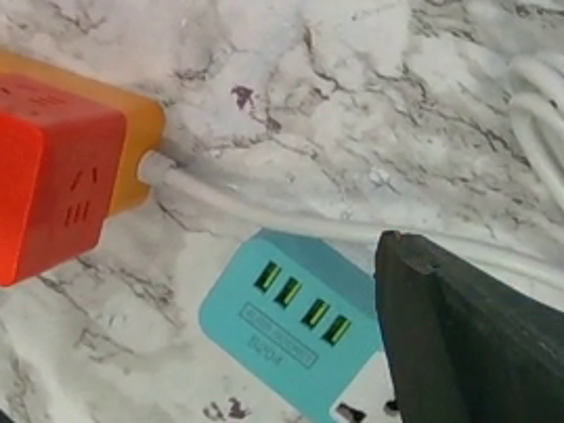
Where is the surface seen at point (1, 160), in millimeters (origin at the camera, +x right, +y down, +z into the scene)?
(-94, -17, 265)

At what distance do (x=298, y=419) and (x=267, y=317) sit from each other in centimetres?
6.4

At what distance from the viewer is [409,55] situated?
306 millimetres

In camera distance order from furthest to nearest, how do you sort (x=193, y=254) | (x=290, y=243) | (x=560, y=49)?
(x=193, y=254)
(x=290, y=243)
(x=560, y=49)

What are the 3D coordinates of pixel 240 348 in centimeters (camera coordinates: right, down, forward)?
(-1.7, 5.2, 32.1)

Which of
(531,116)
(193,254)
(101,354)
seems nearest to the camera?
(531,116)

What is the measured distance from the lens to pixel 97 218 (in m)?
0.316

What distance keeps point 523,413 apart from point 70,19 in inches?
11.74

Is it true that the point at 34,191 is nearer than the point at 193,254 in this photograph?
Yes

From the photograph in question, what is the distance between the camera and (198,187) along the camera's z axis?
0.329m

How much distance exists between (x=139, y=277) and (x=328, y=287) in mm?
100

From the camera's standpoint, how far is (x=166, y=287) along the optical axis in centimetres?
36.2

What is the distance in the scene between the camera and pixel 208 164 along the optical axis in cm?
34.3

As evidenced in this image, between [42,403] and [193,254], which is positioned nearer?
[193,254]

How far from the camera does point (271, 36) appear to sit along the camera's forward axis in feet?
1.052

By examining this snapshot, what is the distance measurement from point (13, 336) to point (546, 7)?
0.917 feet

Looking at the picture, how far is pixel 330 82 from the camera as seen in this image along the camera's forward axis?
0.318 metres

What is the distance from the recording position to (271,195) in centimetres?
33.6

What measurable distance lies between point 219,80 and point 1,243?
0.112 m

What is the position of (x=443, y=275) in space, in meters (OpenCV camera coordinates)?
(0.022, 0.009, 0.122)

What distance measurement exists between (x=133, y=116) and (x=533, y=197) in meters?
0.152

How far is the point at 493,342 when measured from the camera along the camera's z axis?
0.101 metres

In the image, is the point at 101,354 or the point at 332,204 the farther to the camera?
the point at 101,354
